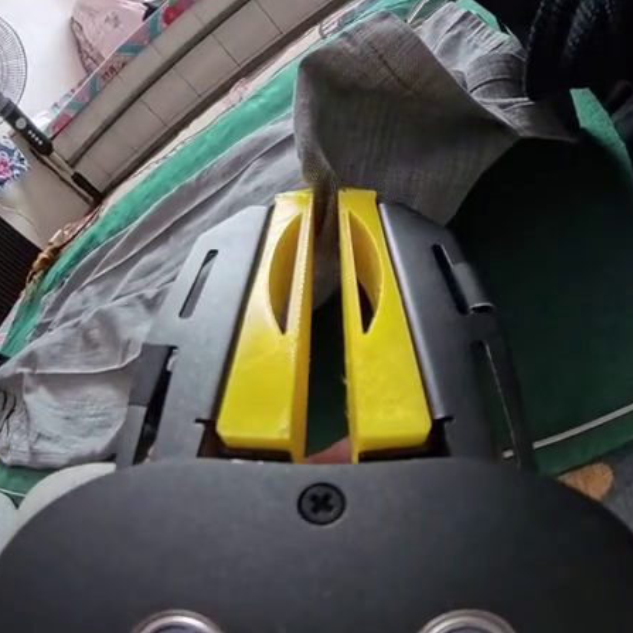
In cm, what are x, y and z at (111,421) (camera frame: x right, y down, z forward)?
(-25.4, 14.3, 47.1)

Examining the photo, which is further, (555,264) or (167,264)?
(167,264)

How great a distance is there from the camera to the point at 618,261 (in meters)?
0.196

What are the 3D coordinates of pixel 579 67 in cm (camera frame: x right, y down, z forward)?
(13.8, -12.0, 14.9)

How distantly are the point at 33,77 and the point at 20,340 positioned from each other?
1.998 m

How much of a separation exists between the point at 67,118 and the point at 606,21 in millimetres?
2298

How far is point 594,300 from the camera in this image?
19.9 cm

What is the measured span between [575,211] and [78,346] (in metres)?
0.698

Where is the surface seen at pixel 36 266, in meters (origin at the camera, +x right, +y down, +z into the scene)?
(-0.994, -0.114, 1.222)

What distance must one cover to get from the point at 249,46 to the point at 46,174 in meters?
1.363

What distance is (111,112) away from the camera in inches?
66.09

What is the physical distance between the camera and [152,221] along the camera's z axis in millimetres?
730

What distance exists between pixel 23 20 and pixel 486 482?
11.181 feet

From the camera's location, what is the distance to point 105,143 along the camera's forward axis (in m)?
1.813

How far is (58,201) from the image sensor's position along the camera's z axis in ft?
6.233

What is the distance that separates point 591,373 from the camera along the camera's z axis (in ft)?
0.604

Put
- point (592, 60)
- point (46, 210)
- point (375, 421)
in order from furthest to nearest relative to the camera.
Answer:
point (46, 210) > point (592, 60) > point (375, 421)

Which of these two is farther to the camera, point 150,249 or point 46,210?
point 46,210

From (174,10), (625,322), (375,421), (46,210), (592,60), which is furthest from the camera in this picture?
(46,210)

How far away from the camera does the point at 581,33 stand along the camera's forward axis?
13.5 centimetres

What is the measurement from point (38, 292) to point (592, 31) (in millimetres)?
1534

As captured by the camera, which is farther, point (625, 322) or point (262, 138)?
point (262, 138)

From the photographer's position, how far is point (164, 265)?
1.964 feet
